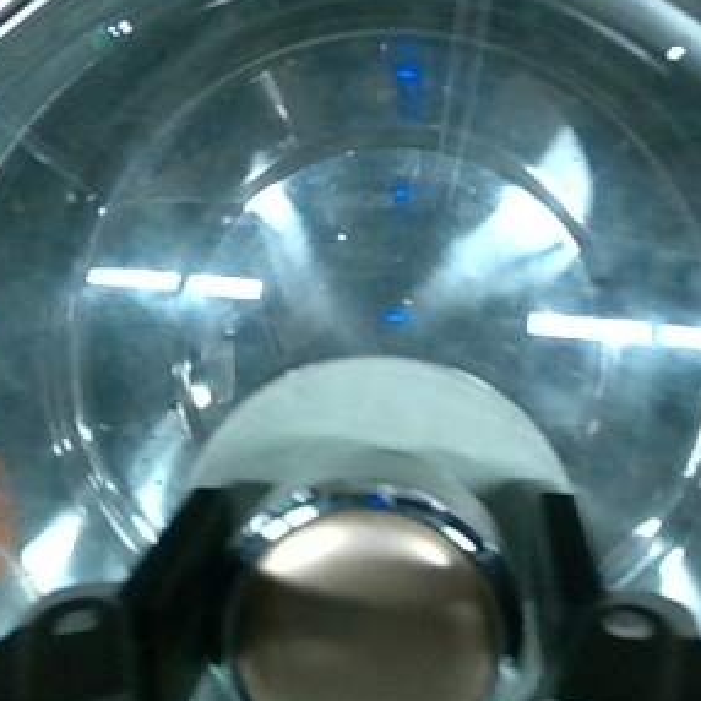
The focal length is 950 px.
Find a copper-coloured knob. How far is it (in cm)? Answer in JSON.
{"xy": [368, 626], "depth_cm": 13.5}
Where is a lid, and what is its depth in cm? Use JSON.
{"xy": [390, 231], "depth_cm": 21.7}
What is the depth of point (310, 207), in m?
0.216
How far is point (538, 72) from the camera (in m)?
0.208
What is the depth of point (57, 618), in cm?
11.5
